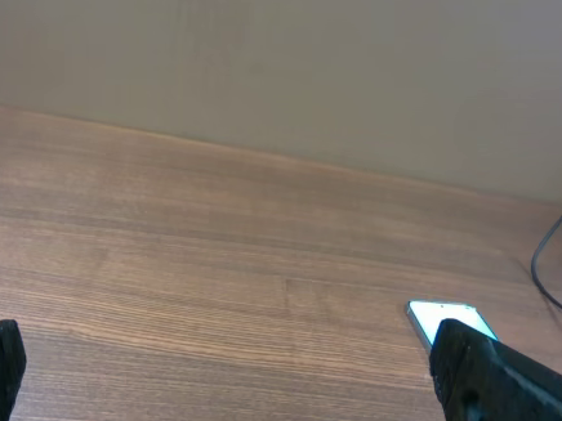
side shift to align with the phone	17.8 centimetres right
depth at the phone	37.3 centimetres
